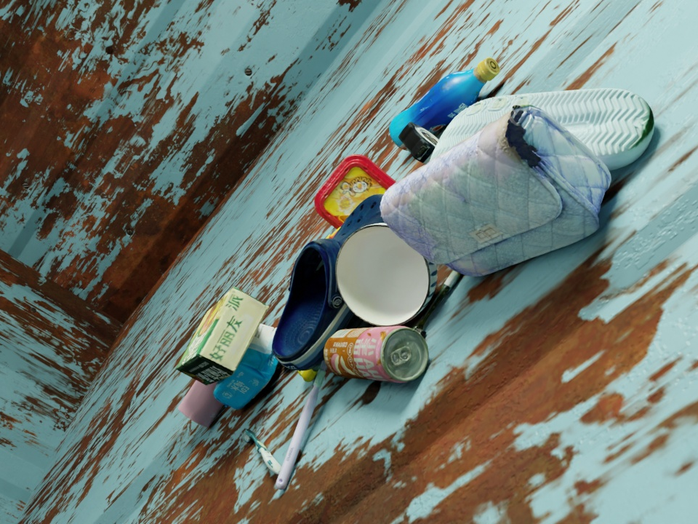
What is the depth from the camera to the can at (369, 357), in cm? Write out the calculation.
Opposite edges: (323, 354), (428, 354)
Physical size parallel to the image plane ≈ 11.6 cm
Apparent size = 428 - 323 = 105 px
Focal length ≈ 670 px
Depth = focal length × physical size / apparent size = 670 × 11.6 / 105 = 74.0 cm
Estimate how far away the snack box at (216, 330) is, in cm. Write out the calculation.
Opposite edges: (246, 293), (198, 380)
Physical size parallel to the image plane ≈ 15.4 cm
Apparent size = √((246 - 198)² + (380 - 293)²) = 99 px
Depth = focal length × physical size / apparent size = 670 × 15.4 / 99 = 104.2 cm
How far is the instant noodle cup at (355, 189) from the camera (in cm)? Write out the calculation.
Opposite edges: (322, 217), (375, 164)
Physical size parallel to the image plane ≈ 12.0 cm
Apparent size = √((375 - 322)² + (217 - 164)²) = 75 px
Depth = focal length × physical size / apparent size = 670 × 12.0 / 75 = 107.2 cm
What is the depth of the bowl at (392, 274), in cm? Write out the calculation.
Opposite edges: (343, 244), (421, 310)
Physical size parallel to the image plane ≈ 11.8 cm
Apparent size = √((421 - 343)² + (310 - 244)²) = 102 px
Depth = focal length × physical size / apparent size = 670 × 11.8 / 102 = 77.5 cm
